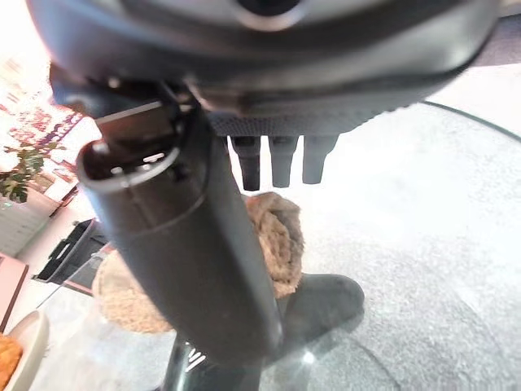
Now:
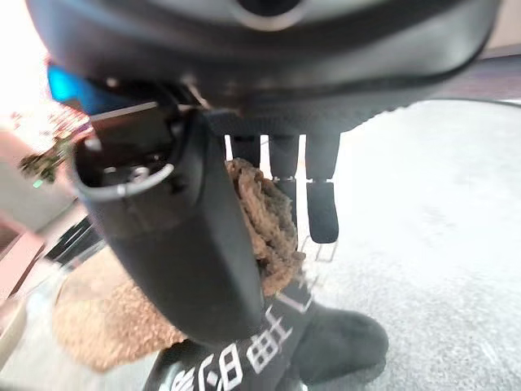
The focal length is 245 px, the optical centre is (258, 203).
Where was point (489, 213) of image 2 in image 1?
[439, 176]
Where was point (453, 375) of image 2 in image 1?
[418, 311]
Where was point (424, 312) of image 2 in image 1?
[391, 265]
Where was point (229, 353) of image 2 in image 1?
hidden
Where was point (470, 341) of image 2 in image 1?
[429, 282]
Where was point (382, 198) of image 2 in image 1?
[350, 174]
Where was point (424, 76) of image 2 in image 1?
on the gripper
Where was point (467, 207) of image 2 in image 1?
[421, 172]
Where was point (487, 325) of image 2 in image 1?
[440, 267]
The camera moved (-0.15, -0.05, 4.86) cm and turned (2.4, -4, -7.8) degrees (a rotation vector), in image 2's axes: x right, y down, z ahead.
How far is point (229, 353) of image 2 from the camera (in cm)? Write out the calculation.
In image 1: hidden, so can't triangulate
Estimated depth: about 14.7 cm
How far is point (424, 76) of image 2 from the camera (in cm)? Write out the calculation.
In image 1: it moves with the camera, so can't triangulate
Estimated depth: about 5.4 cm
